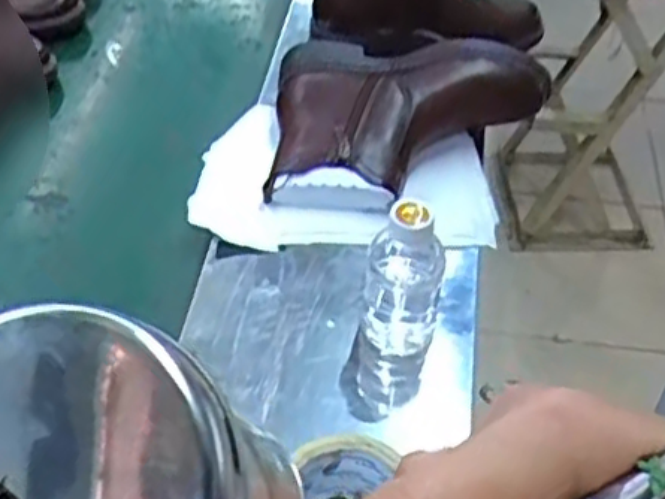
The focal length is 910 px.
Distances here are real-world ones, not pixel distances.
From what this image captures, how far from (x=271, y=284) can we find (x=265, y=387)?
0.106 metres

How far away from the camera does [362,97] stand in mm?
918

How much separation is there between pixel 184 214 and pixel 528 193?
1.596 meters

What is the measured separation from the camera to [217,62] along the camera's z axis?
1119 millimetres

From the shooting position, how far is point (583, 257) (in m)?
2.018

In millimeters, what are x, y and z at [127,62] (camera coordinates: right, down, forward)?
(-246, -226, 1106)

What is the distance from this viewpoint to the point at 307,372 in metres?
0.717

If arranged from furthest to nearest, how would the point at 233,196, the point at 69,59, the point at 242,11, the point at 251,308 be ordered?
the point at 242,11, the point at 69,59, the point at 233,196, the point at 251,308

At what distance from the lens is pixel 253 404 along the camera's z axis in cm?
69.7

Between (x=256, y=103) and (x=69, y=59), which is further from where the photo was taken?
(x=69, y=59)

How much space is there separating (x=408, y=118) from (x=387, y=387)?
0.873 feet

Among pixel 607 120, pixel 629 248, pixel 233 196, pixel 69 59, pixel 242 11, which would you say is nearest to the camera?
pixel 233 196

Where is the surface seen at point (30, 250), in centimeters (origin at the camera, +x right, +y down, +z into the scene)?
(-28.0, 0.1, 85.7)

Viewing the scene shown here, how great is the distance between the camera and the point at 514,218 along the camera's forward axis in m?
2.320

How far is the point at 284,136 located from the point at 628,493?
0.747 metres

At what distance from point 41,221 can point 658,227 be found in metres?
1.829

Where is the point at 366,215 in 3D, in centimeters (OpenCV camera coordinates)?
(3.2, -3.1, 83.4)

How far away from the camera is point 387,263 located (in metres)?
0.701

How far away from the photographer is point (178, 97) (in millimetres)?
1045

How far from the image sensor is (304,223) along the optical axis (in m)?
0.836

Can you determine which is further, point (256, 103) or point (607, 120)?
point (607, 120)

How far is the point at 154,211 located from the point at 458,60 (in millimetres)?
345
